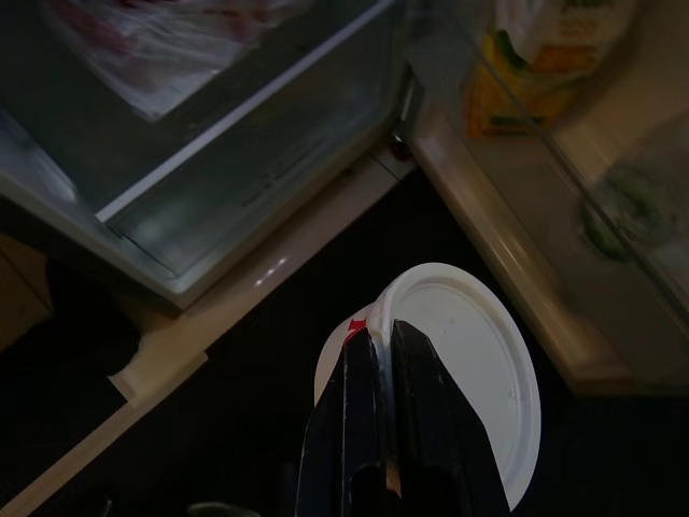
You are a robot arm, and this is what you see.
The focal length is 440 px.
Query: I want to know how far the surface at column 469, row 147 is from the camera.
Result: Around 44.1 centimeters
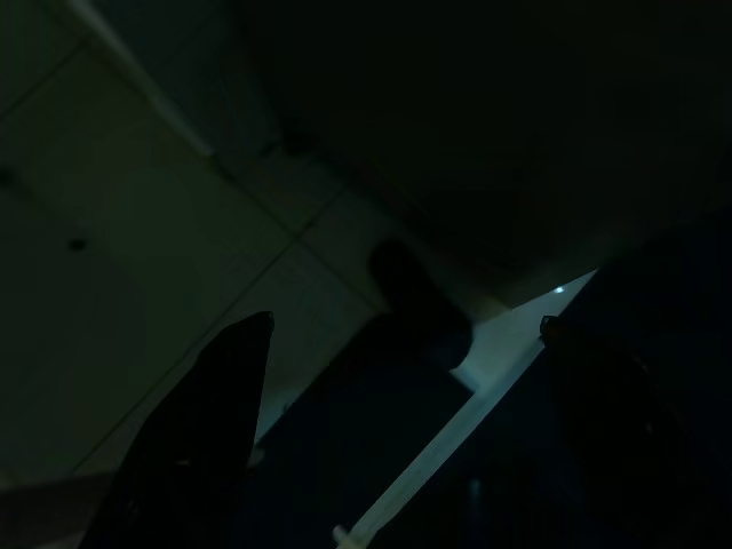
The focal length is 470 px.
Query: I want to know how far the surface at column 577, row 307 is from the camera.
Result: Around 68.2 centimeters
